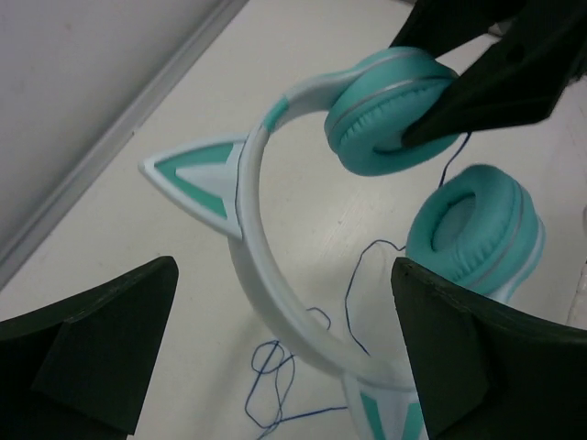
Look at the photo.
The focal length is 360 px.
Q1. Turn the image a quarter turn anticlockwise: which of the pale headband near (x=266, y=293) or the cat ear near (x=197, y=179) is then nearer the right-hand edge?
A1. The pale headband

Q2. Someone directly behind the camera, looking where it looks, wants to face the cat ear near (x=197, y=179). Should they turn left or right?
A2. Left

